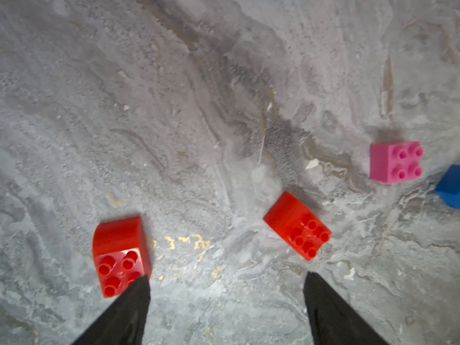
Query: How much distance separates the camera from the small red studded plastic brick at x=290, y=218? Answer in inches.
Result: Roughly 6.5 inches from the viewpoint.
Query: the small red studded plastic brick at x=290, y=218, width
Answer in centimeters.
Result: About 3.0 centimeters, judging by the image.
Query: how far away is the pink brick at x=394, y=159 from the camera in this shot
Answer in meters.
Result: Roughly 0.171 meters.
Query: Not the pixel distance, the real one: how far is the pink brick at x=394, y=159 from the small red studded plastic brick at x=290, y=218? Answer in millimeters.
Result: roughly 101 millimeters
